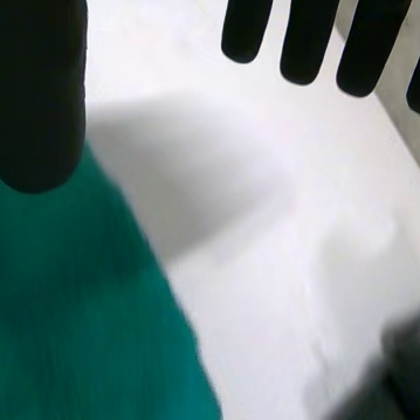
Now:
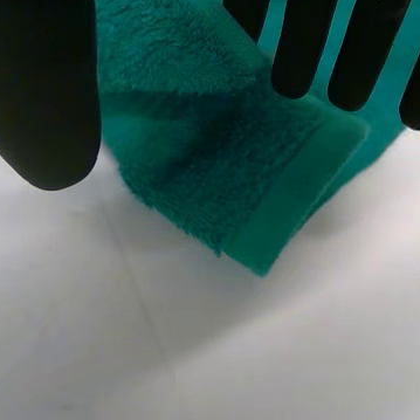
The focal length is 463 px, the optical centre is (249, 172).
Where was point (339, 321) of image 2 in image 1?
[217, 387]
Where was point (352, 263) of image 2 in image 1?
[224, 326]
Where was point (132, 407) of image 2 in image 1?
out of view
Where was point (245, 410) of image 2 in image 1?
out of view
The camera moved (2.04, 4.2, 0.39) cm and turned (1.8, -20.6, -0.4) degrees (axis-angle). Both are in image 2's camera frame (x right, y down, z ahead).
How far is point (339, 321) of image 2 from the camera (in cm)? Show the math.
In image 1: (217, 387)
Lens distortion: small
With the camera's turn undone = (217, 387) rotated by (-1.8, 20.6, 0.4) degrees = (387, 415)
Disparity in y = 415 - 321 = 94 px
Pixels from centre = 415 - 172 = 243 px
Depth = (focal length × move down - pixels from centre × move ahead) / disparity = (463 × 4.2 - 243 × 0.39) / 94 = (1944.6 - 94.77) / 94 = 1849.83 / 94 = 19.7 cm
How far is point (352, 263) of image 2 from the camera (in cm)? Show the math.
In image 1: (224, 326)
Lens distortion: small
With the camera's turn undone = (224, 326) rotated by (-1.8, 20.6, 0.4) degrees = (395, 351)
Disparity in y = 351 - 263 = 88 px
Pixels from centre = 351 - 172 = 179 px
Depth = (focal length × move down - pixels from centre × move ahead) / disparity = (463 × 4.2 - 179 × 0.39) / 88 = (1944.6 - 69.81) / 88 = 1874.79 / 88 = 21.3 cm
